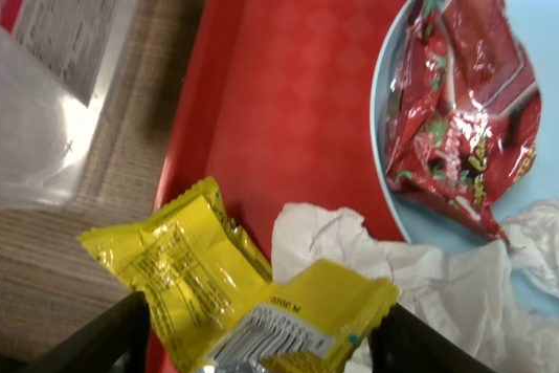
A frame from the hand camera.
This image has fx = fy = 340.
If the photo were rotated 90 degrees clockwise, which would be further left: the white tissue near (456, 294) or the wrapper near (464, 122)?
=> the white tissue
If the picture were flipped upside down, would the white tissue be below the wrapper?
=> no
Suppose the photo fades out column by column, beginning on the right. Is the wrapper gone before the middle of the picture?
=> yes
